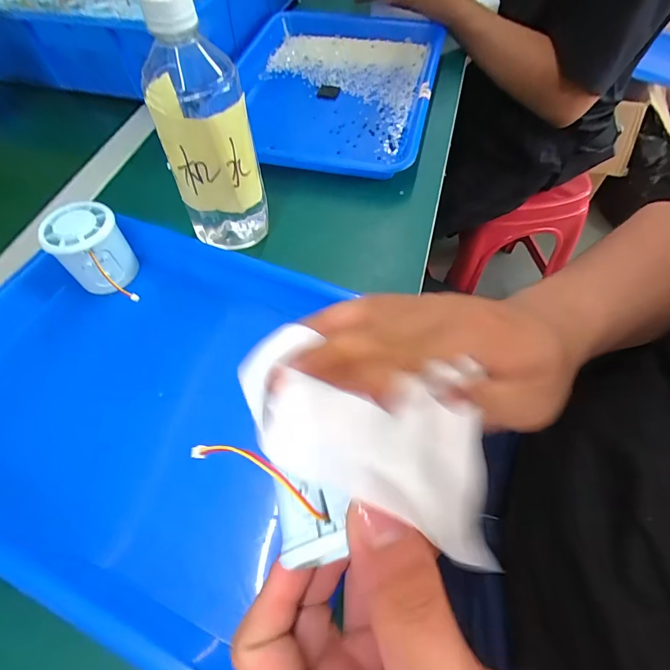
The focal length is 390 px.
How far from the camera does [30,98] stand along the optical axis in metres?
0.58

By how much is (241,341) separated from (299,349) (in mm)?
185

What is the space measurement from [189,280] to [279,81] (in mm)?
333

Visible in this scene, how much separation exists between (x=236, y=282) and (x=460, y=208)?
1.777 feet

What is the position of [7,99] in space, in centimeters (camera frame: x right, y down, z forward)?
(-49.3, -35.4, 58.8)

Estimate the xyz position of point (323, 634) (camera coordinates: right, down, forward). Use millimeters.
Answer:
(-5, 125, 163)

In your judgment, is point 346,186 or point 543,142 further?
point 543,142

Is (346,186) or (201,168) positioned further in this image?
(346,186)

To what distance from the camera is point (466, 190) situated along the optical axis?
0.69 metres

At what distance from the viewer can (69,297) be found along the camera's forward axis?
33.5 centimetres

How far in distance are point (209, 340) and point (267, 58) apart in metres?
0.44

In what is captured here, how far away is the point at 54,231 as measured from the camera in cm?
30.3

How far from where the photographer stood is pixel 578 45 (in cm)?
44.8

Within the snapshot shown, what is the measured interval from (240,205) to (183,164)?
0.05 m

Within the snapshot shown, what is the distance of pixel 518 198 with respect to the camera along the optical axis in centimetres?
77.9

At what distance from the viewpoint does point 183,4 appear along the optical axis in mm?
225

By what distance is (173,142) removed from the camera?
0.897 feet

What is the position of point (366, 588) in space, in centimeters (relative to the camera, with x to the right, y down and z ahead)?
(0.9, 7.4, 11.4)

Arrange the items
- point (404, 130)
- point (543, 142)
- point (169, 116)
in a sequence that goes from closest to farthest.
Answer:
point (169, 116)
point (404, 130)
point (543, 142)

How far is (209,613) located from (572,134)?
0.80 meters

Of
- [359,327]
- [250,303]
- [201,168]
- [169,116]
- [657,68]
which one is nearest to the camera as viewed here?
[359,327]

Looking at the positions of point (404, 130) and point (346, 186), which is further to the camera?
point (404, 130)

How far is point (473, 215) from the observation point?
2.497 ft
